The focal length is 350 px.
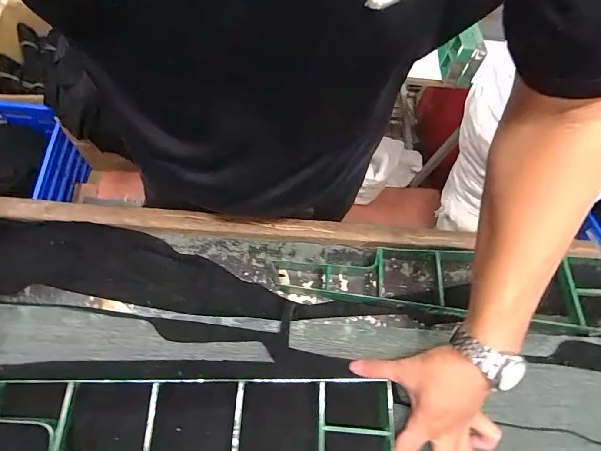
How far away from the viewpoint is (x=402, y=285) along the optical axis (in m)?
0.498

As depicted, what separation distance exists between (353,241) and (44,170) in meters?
1.300

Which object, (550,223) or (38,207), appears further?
(38,207)

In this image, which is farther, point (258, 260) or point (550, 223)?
point (258, 260)

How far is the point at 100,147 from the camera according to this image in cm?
128.2

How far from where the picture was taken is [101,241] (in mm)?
451

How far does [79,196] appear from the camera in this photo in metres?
1.433

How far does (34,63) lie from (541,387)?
6.282 feet

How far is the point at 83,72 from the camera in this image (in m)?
1.222

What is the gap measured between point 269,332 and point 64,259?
0.952 ft

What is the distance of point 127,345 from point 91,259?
0.138 metres

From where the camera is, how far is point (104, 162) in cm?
141.7

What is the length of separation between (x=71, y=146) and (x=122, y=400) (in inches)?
54.92

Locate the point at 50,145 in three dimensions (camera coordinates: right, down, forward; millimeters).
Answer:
(-961, -304, 1278)

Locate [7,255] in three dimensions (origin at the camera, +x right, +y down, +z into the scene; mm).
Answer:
(-379, 39, 414)

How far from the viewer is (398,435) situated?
0.364 metres

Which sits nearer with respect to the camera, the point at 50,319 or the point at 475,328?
the point at 475,328

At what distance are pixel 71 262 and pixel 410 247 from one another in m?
0.461

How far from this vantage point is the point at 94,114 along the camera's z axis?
124.4 cm

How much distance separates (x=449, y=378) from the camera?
1.142ft

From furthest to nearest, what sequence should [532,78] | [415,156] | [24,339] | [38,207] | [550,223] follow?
[415,156] > [38,207] > [24,339] > [550,223] > [532,78]

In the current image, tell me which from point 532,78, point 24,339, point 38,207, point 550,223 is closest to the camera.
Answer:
point 532,78

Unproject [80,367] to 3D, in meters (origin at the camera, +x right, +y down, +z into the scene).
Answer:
(-0.248, 0.159, 0.357)
